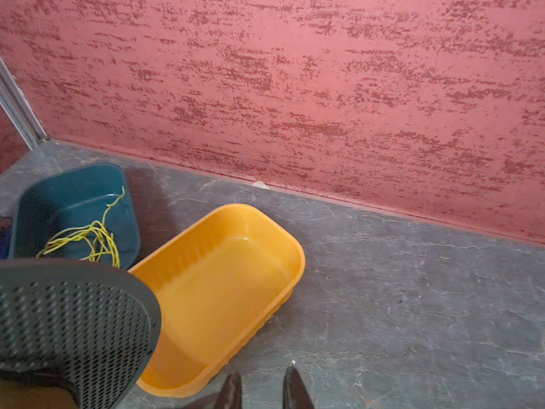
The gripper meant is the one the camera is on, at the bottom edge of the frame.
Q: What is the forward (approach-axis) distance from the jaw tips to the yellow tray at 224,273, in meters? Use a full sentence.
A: Ignoring sideways offset, the yellow tray at 224,273 is ahead of the fingertips along the gripper's pointing direction by 0.299 m.
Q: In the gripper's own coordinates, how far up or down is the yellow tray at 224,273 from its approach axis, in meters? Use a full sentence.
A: For the arm to point straight at the yellow tray at 224,273, its up/down shift in the gripper's own frame is 0.175 m down.
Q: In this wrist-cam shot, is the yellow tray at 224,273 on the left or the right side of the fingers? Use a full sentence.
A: To grasp the yellow tray at 224,273, the jaws have to slide left.
